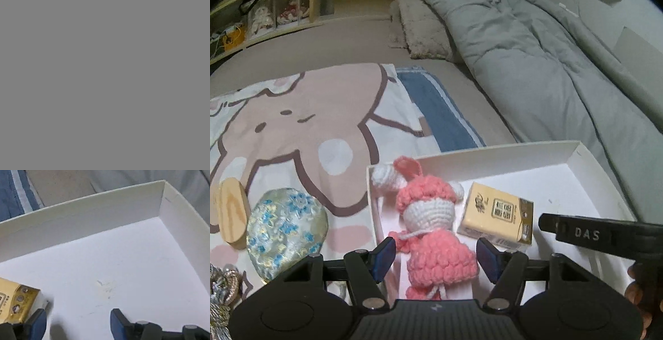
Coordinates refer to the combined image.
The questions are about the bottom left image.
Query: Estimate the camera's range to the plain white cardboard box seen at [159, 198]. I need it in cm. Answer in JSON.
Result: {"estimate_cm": 22.7}
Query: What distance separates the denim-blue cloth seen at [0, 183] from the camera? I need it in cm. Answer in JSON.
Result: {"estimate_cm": 29.4}
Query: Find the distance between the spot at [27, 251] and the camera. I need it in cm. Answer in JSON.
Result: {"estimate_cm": 21.4}
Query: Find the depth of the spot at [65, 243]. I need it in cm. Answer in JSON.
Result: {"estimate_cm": 22.5}
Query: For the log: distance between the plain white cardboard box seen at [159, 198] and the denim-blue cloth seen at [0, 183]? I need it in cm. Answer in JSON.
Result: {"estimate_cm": 23.0}
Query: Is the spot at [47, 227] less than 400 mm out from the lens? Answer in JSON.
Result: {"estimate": true}
